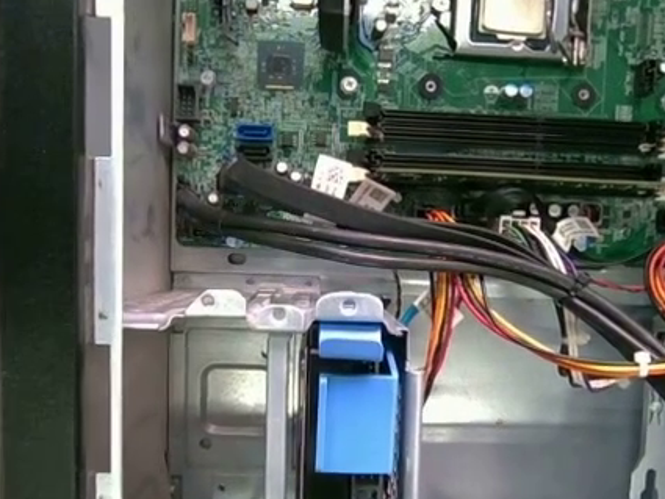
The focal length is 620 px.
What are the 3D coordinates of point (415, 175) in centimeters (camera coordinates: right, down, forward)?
(3.8, -3.3, 28.4)

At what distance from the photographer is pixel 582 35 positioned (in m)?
0.306

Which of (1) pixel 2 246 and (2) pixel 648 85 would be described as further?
(2) pixel 648 85

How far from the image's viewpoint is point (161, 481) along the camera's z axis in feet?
0.946

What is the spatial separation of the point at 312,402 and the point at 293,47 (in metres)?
0.197

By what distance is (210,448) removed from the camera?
1.038ft

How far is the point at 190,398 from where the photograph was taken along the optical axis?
31.6cm

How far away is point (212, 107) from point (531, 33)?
157 millimetres

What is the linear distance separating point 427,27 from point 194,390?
8.46 inches

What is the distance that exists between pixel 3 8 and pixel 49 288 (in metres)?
0.064

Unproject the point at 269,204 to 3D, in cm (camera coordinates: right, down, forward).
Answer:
(-2.4, -1.7, 24.3)

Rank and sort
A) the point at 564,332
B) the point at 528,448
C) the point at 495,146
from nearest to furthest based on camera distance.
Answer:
the point at 564,332, the point at 495,146, the point at 528,448

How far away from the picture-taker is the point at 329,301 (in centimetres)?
16.1

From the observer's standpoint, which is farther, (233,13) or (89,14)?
(233,13)

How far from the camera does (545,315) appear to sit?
32.4 cm

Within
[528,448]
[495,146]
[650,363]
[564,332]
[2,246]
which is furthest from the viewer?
[528,448]

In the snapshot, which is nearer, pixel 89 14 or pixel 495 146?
pixel 89 14

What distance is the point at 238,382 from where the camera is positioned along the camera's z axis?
0.318m

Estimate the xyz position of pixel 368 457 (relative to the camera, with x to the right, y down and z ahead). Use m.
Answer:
(0.010, 0.056, 0.162)

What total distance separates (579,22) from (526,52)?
0.101 ft

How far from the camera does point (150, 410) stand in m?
0.276

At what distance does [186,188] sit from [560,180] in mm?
176

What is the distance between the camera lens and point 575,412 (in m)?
0.325
